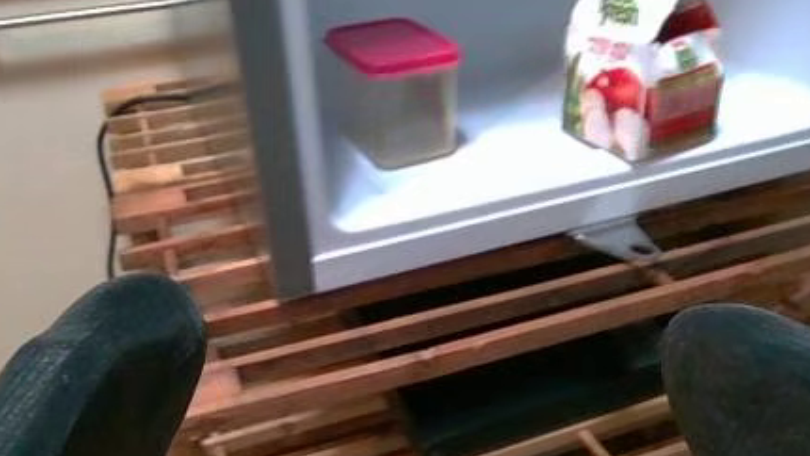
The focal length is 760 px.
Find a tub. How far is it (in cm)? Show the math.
Position in the image: (392, 91)
Edges: (337, 103), (456, 82)
Size in the image = sqrt((456 - 337)**2 + (103 - 82)**2) = 121 px
Real size ~ 7.4 cm
Distance from the camera = focal length * real size / size in the image = 760 * 7.4 / 121 = 46.5 cm
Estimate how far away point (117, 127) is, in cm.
66.9
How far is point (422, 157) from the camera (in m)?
0.460
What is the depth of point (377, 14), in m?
0.531
